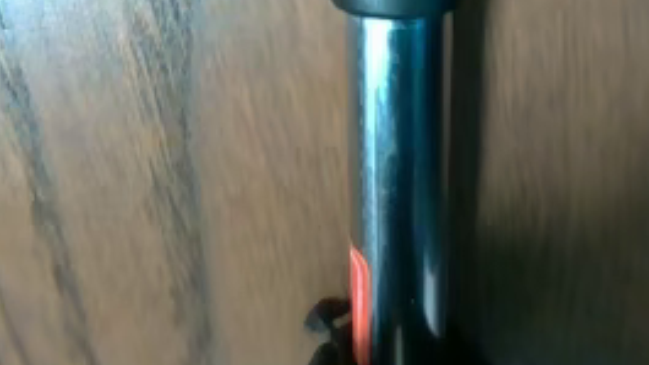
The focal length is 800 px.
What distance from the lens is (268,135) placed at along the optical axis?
84 millimetres

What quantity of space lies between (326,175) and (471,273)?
2.0 centimetres

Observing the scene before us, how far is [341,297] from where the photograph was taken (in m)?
0.094

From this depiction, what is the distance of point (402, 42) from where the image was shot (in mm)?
71

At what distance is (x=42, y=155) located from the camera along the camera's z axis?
0.287ft

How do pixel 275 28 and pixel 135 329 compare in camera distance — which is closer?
pixel 275 28

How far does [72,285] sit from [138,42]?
3.2 centimetres

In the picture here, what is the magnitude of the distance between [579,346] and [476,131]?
31 millimetres

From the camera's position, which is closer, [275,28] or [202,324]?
[275,28]

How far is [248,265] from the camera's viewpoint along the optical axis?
0.092 metres

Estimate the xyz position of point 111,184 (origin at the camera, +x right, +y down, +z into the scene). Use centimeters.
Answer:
(-2.3, 0.0, 8.8)

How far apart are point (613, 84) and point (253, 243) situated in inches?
1.67

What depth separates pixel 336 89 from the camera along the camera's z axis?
0.080 meters

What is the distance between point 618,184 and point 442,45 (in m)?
0.026

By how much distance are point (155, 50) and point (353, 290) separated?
0.033 metres

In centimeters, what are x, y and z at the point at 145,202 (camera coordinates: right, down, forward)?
(-1.9, 0.2, 8.9)

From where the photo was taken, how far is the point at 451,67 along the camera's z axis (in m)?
0.078

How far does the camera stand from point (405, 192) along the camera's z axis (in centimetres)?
7.9

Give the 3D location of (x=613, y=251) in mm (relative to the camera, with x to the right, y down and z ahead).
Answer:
(32, 8, 87)

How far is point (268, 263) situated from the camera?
9.2cm
